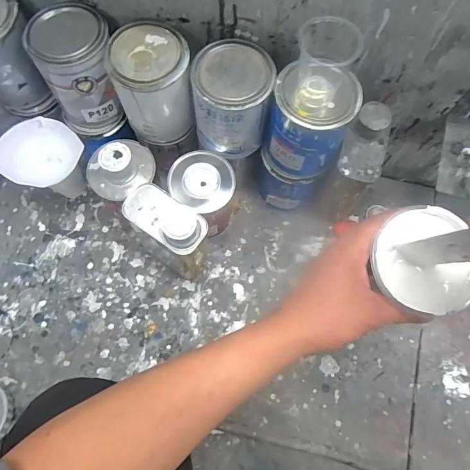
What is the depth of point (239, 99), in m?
0.509
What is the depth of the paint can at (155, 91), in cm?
56.6
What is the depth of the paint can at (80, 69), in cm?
57.1
